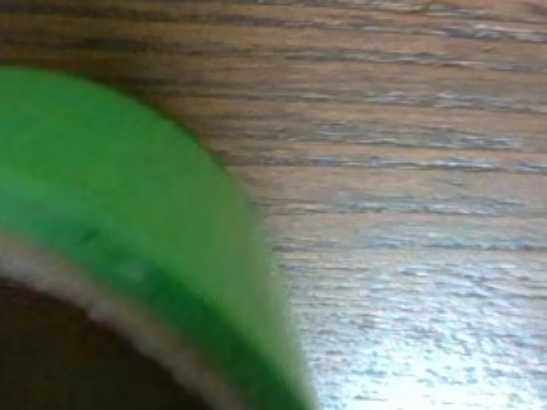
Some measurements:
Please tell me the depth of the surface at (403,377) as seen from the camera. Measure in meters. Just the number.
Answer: 0.110
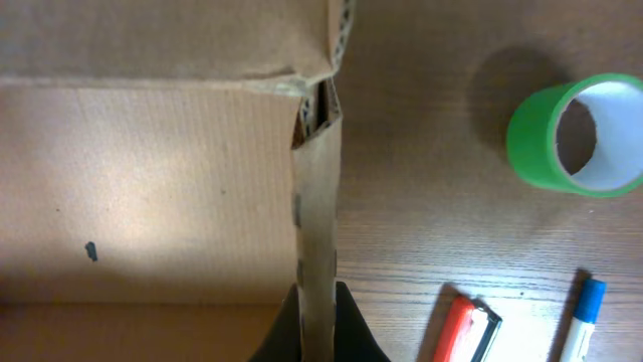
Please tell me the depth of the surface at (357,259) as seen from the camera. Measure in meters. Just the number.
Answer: 0.292
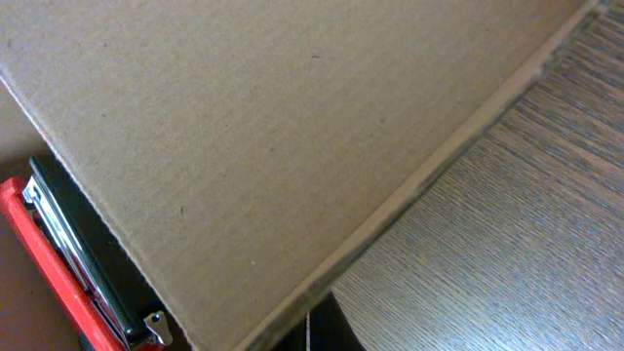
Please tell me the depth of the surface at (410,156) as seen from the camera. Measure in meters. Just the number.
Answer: 0.069
